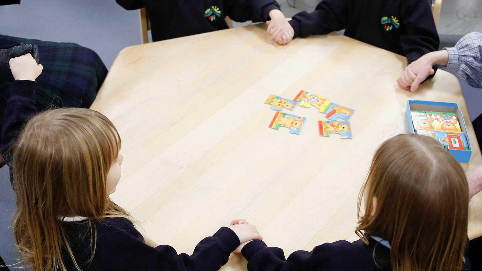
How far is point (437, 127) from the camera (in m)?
1.603
